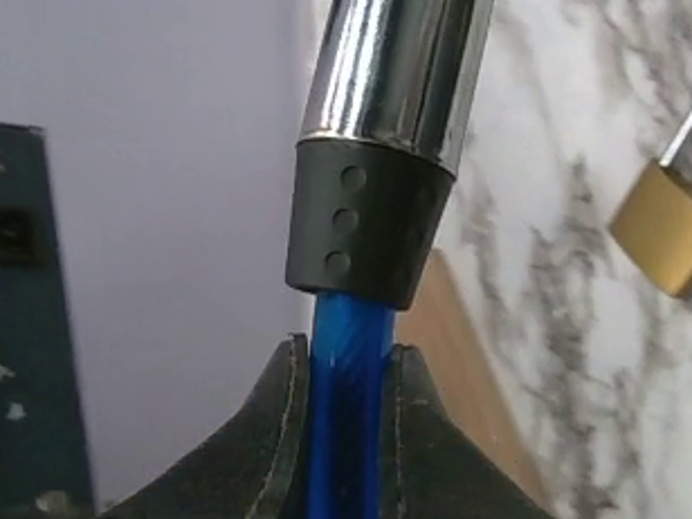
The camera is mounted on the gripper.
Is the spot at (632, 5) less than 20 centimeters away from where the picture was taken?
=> No
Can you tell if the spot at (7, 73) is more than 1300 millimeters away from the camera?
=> No
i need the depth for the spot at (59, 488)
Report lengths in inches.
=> 13.6
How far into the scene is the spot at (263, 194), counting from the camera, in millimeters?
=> 788
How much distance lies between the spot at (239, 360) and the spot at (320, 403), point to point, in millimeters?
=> 644
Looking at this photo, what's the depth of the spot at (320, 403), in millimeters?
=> 128
